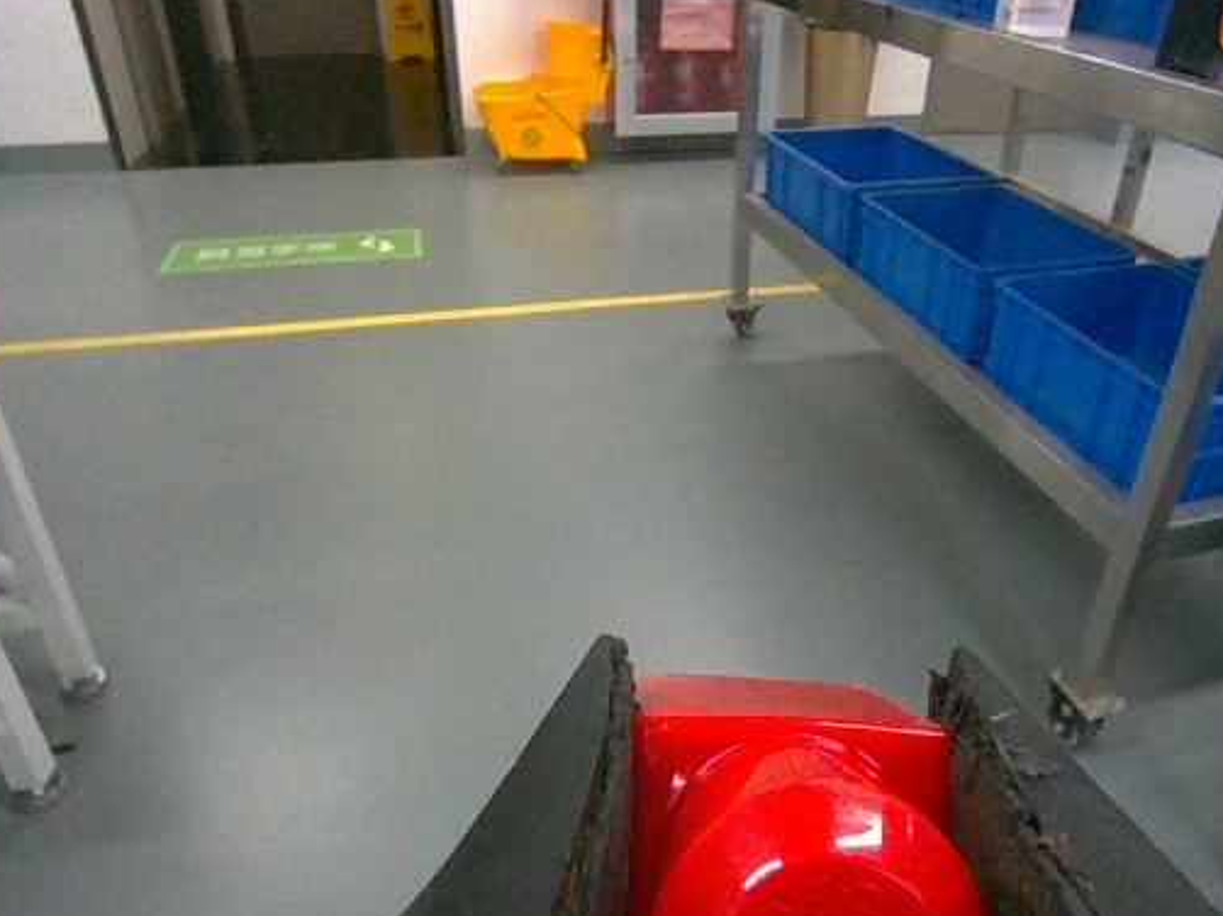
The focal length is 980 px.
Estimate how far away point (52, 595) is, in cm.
137.5
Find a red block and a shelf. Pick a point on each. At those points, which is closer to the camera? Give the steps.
Red block: at (795, 849), depth ≈ 6.9 cm
Shelf: at (1034, 69), depth ≈ 130.6 cm
Comparison: 6.9 < 130.6
Closer to the camera: red block
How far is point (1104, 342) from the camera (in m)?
1.67
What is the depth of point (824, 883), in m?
0.07
